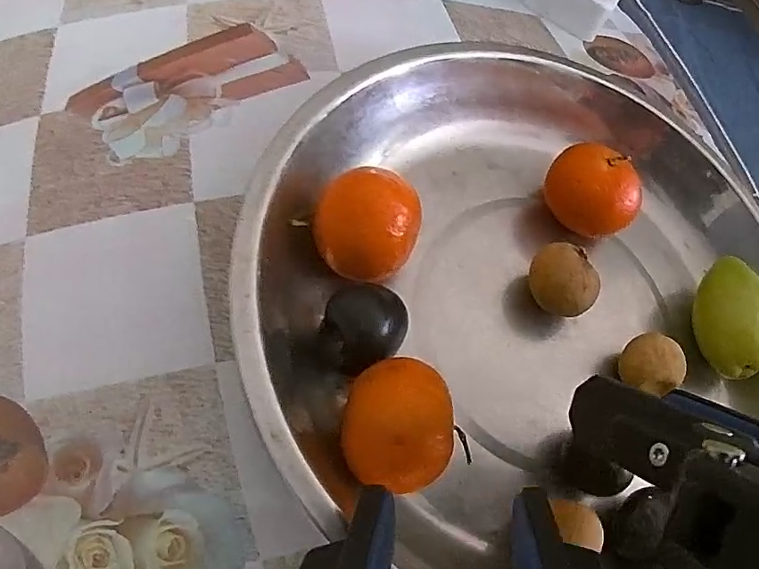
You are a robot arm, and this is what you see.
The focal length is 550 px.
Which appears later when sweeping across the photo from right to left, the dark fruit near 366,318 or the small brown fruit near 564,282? the dark fruit
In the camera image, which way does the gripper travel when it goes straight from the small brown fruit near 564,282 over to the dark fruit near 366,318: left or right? left
